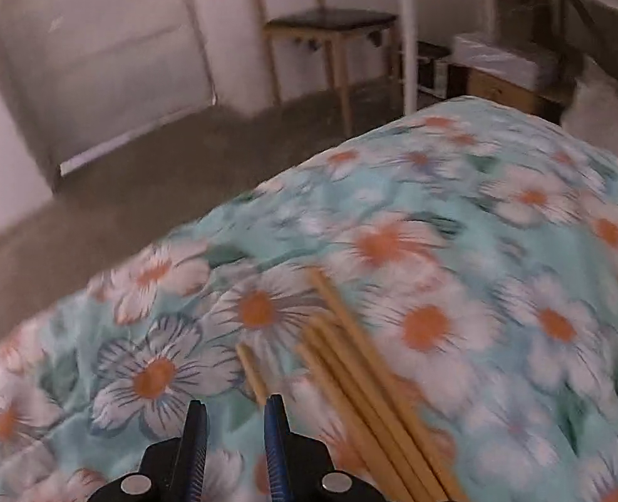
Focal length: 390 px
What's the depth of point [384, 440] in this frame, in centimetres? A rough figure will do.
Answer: Approx. 12 cm.
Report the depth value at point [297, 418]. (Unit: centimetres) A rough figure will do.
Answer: Approx. 14 cm.
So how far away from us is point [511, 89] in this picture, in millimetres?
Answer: Approx. 1020 mm.
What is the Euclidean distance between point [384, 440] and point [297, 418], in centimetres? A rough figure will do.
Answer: Approx. 3 cm.
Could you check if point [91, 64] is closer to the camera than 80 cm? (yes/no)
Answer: No.
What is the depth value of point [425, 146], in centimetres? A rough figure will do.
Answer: Approx. 28 cm.
